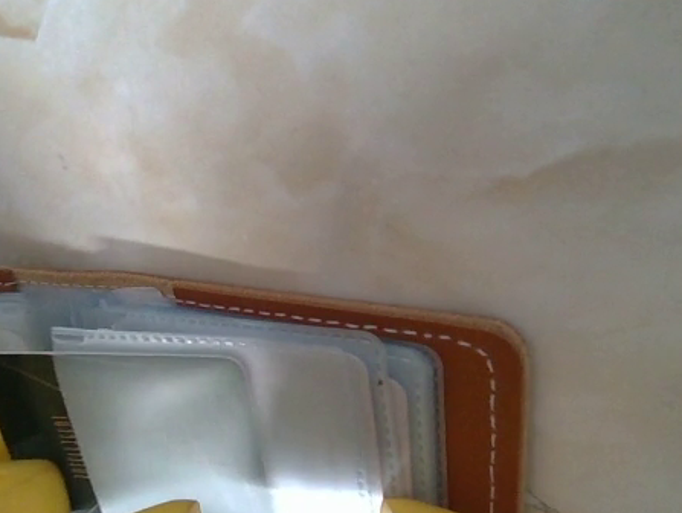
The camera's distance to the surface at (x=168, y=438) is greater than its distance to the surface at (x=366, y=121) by 2.1 cm.
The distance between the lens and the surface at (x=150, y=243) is 10.5 cm.
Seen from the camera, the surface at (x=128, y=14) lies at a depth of 9.0 cm.
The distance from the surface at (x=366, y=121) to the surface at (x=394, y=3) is 1.4 cm.
